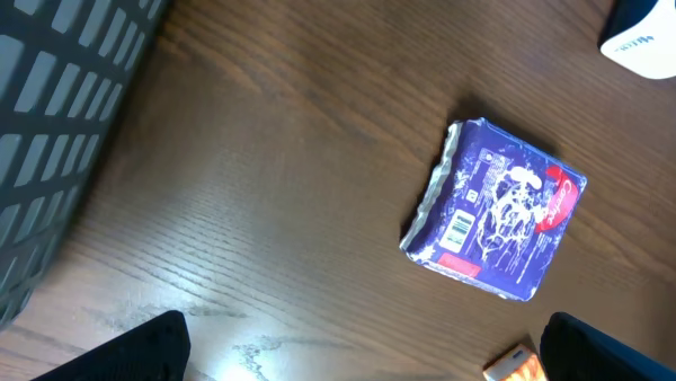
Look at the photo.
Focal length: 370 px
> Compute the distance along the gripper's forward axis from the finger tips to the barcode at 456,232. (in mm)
The approach depth from the fingertips to the barcode at 456,232 is about 185 millimeters.
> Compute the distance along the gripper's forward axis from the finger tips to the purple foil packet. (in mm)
The approach depth from the fingertips to the purple foil packet is about 203 millimeters.
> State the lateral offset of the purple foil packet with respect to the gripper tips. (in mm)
The TCP must translate sideways to align with the purple foil packet, by 116 millimeters right.
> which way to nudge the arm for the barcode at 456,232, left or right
To line up with the barcode at 456,232, the gripper must shift right.
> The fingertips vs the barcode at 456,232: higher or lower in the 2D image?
In the 2D image, the fingertips appear lower than the barcode at 456,232.
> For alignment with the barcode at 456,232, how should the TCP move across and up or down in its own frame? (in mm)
In gripper coordinates, pointing the fingers straight at the barcode at 456,232 calls for a shift of 76 millimeters right and 79 millimeters down.
